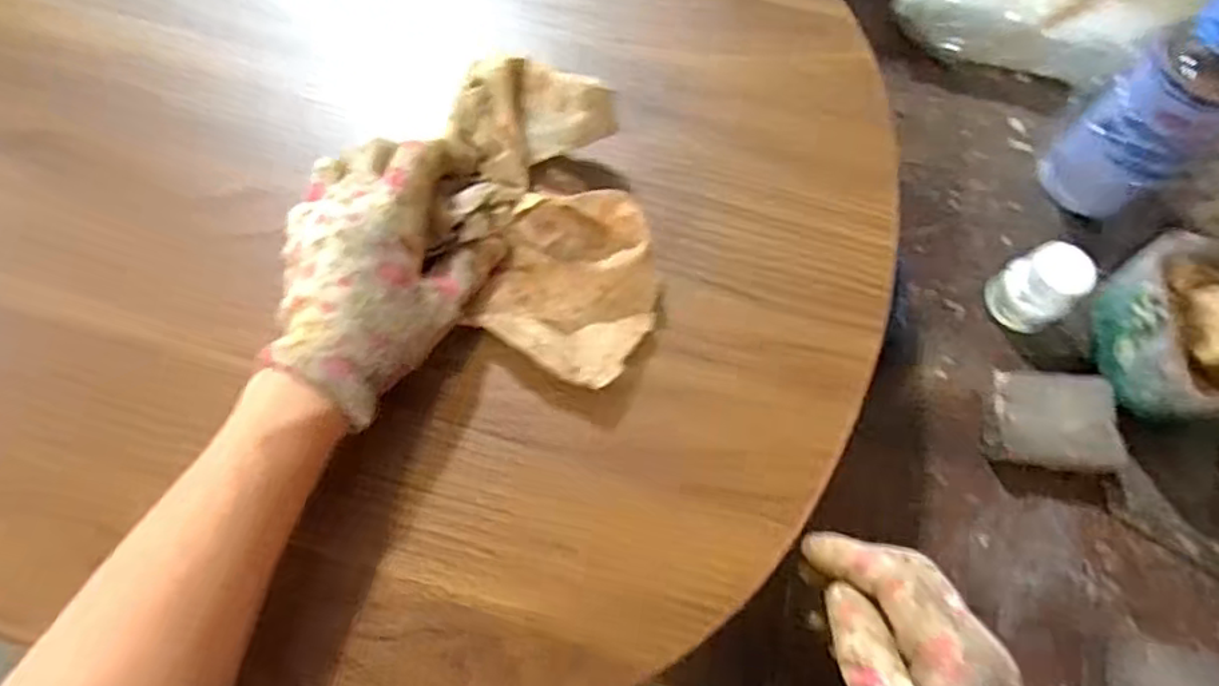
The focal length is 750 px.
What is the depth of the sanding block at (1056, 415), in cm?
44.8
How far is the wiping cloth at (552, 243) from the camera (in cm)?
36.5
